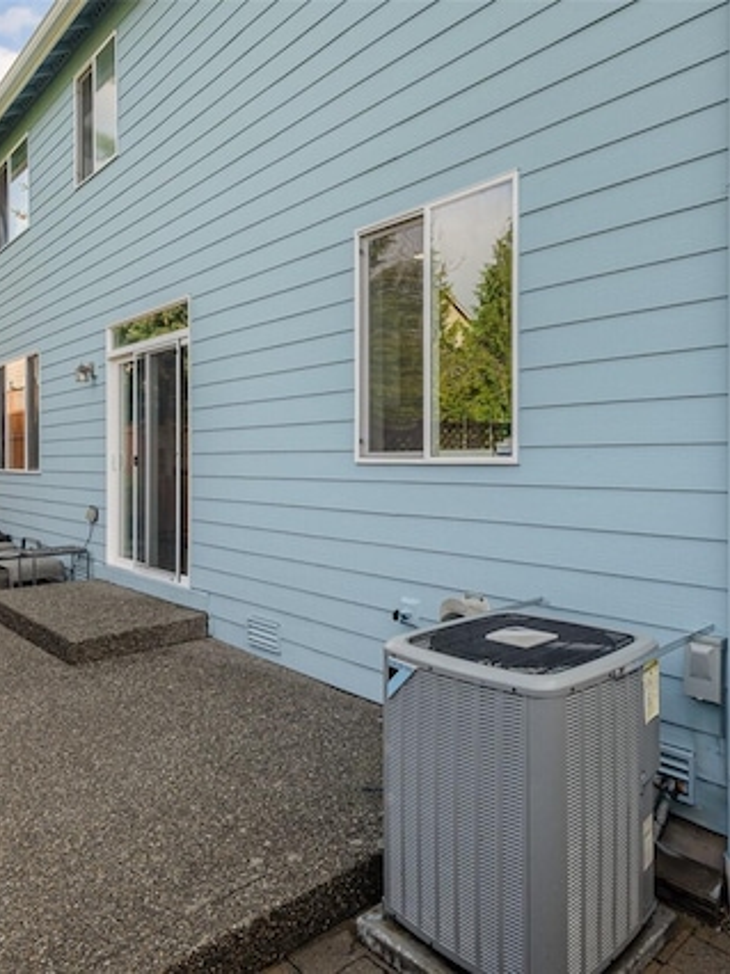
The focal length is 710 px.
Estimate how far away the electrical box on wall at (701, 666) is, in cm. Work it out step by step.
Opposite edges: (704, 636), (703, 702)
Actual size: about 20.9 cm
Apparent size = sqrt((704 - 703)^2 + (702 - 636)^2) = 66 px
Distance = focal length * actual size / apparent size = 710 * 20.9 / 66 = 224.8 cm
